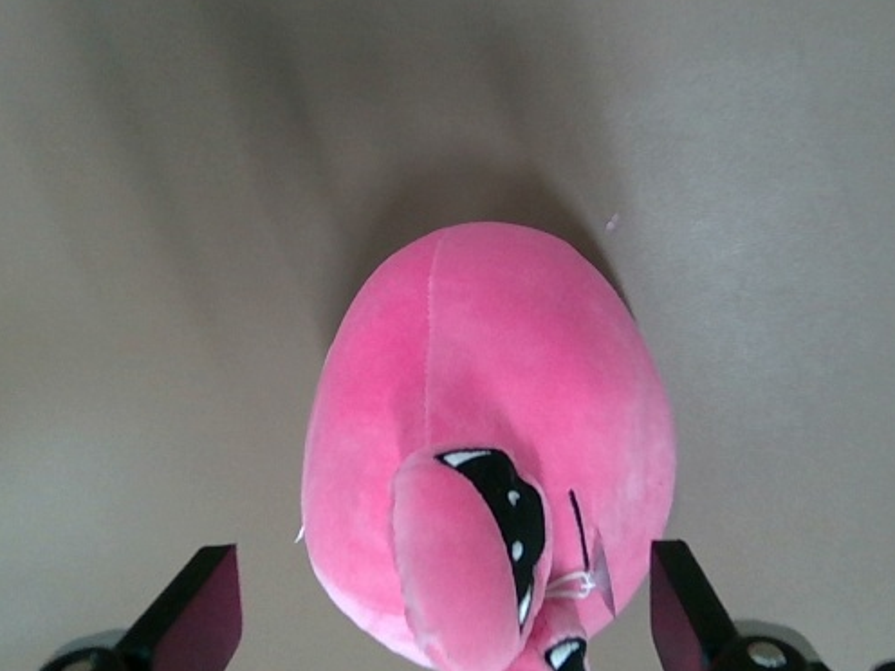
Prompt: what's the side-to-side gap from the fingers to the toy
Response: right by 1.1 cm

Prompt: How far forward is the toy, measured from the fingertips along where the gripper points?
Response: 3.8 cm

